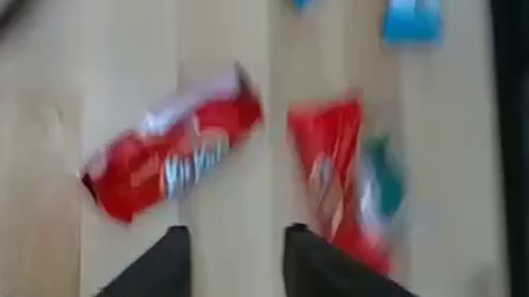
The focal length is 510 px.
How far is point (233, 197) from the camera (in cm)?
23.8
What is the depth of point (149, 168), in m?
0.223
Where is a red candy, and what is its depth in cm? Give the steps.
Pixel: (163, 153)
Opposite edges: (98, 204), (250, 89)
Apparent span = √((250 − 98)² + (204 − 89)²) = 191 px
True span ≈ 8.8 cm
Depth = focal length × true span ÷ apparent span = 510 × 8.8 ÷ 191 = 23.5 cm
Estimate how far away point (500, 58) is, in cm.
28.7
